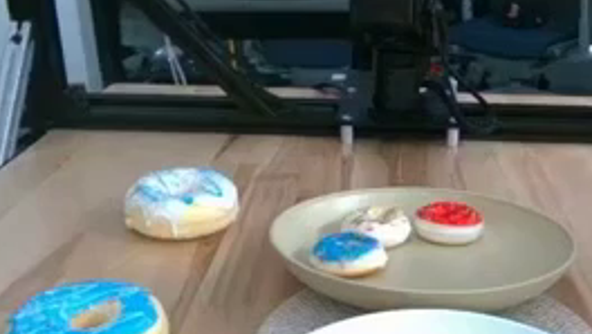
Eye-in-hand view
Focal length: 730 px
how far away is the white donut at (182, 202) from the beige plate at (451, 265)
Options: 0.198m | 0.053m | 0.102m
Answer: 0.198m
